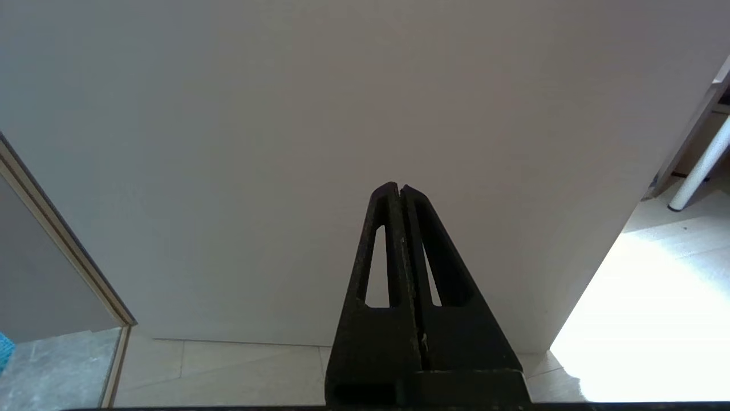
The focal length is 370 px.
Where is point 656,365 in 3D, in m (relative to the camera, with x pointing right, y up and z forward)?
(0.675, -0.345, 0.865)

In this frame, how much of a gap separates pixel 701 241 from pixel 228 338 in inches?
54.48

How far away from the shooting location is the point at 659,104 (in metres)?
0.455

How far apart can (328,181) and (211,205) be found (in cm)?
19.5

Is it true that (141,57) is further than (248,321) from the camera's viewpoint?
No

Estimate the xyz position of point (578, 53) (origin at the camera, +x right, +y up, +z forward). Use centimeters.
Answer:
(23.9, 18.5, 41.6)

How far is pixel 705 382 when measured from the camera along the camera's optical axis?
0.838 metres

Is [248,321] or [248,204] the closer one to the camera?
[248,204]

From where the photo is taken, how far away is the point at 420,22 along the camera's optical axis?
1.305 feet

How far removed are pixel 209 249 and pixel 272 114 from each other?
0.986ft

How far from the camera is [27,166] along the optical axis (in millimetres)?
543

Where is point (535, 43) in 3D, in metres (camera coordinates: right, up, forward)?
(0.188, 0.193, 0.410)

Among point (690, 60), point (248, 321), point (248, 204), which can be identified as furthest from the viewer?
point (248, 321)

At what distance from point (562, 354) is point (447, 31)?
0.798 meters

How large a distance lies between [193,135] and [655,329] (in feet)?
3.681

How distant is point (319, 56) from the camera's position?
0.424 meters

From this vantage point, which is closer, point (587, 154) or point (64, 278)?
point (587, 154)

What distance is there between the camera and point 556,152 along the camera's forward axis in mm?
503

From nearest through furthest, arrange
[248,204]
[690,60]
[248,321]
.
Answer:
[690,60] < [248,204] < [248,321]

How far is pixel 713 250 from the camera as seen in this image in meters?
1.106

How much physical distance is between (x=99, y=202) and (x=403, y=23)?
1.766ft

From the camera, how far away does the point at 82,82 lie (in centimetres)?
45.3

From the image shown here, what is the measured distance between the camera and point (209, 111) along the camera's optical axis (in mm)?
474
